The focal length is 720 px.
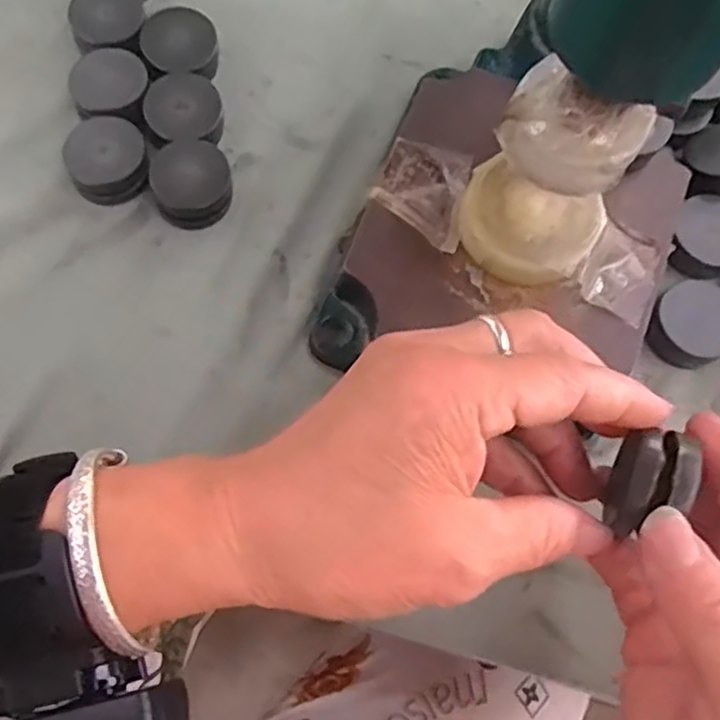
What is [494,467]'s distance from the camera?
0.774 feet

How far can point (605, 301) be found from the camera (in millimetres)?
275

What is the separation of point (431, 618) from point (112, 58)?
26.4 centimetres

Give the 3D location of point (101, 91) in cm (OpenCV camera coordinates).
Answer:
(-11.0, -11.3, 30.4)

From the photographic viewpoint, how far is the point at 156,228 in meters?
0.299

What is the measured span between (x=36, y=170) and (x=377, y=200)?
5.78 inches

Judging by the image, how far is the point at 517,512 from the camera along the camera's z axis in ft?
0.646

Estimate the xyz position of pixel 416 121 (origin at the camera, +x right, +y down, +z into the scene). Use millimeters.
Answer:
(21, -95, 302)

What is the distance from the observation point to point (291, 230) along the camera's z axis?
30.2 centimetres

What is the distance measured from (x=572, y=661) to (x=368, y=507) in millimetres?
133

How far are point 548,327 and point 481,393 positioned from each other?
46 millimetres

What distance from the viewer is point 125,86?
1.000 feet

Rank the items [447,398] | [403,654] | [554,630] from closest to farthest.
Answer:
[447,398] < [554,630] < [403,654]

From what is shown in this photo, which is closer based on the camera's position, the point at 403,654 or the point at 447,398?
the point at 447,398

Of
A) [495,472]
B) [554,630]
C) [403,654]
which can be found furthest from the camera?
[403,654]

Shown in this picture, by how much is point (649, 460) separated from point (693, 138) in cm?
18.6

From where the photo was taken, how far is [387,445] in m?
0.174

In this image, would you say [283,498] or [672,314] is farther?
[672,314]

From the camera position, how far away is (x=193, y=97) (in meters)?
0.308

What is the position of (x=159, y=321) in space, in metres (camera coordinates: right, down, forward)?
(-0.081, -0.015, 0.284)

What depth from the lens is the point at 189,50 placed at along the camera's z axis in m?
0.316

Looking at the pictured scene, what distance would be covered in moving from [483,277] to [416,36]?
14.0cm

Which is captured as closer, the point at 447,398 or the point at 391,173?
the point at 447,398
